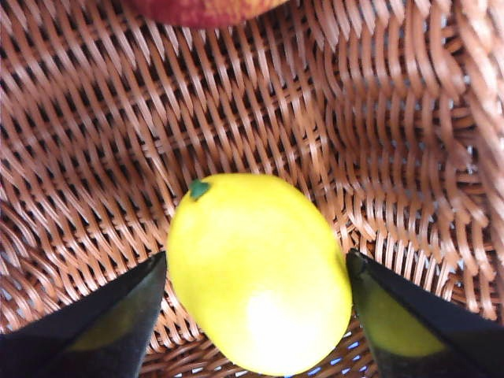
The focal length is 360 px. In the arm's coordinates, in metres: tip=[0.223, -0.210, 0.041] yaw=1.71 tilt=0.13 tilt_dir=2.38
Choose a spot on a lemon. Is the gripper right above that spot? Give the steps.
Lemon: pixel (257, 269)
Going straight down, the gripper lands at: (257, 261)
Gap right in the picture: about -0.003 m
Gap up in the picture: about 0.008 m, after correcting for the viewing angle (in raw pixels, the point is below the landing spot)
Picture right, in the arm's axes = (cos(yaw), sin(yaw)) = (cos(1.71), sin(1.71)) = (-0.139, 0.990)
Picture up, in the arm's axes = (-sin(yaw), cos(yaw)) = (-0.990, -0.139)
Move = gap right * picture right + gap up * picture up = -0.003 * (-0.139, 0.990) + 0.008 * (-0.990, -0.139) = (-0.008, -0.004) m
Goal = tip + move = (0.223, -0.210) + (-0.008, -0.004) = (0.215, -0.214) m
Distance to move = sqrt((-0.008)^2 + (-0.004)^2) = 0.009 m
Lined up (within 0.02 m)? 0.009 < 0.02, so yes
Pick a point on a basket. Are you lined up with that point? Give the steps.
Basket: pixel (366, 101)
Going straight down, the gripper lands at: (257, 261)
Gap right in the picture: about 0.041 m
Gap up in the picture: about 0.057 m
Picture right, in the arm's axes = (cos(yaw), sin(yaw)) = (cos(1.71), sin(1.71)) = (-0.139, 0.990)
Picture up, in the arm's axes = (-sin(yaw), cos(yaw)) = (-0.990, -0.139)
Move = gap right * picture right + gap up * picture up = 0.041 * (-0.139, 0.990) + 0.057 * (-0.990, -0.139) = (-0.062, 0.033) m
Goal = tip + move = (0.223, -0.210) + (-0.062, 0.033) = (0.161, -0.177) m
Distance to move = sqrt((-0.062)^2 + 0.033^2) = 0.070 m
Lined up (within 0.02 m)? 0.070 >= 0.02, so no
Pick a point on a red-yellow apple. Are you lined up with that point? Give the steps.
Red-yellow apple: pixel (194, 13)
Going straight down, the gripper lands at: (257, 261)
Gap right in the picture: about -0.017 m
Gap up in the picture: about 0.079 m
Picture right, in the arm's axes = (cos(yaw), sin(yaw)) = (cos(1.71), sin(1.71)) = (-0.139, 0.990)
Picture up, in the arm's axes = (-sin(yaw), cos(yaw)) = (-0.990, -0.139)
Move = gap right * picture right + gap up * picture up = -0.017 * (-0.139, 0.990) + 0.079 * (-0.990, -0.139) = (-0.076, -0.028) m
Goal = tip + move = (0.223, -0.210) + (-0.076, -0.028) = (0.147, -0.238) m
Distance to move = sqrt((-0.076)^2 + (-0.028)^2) = 0.081 m
Lined up (within 0.02 m)? 0.081 >= 0.02, so no
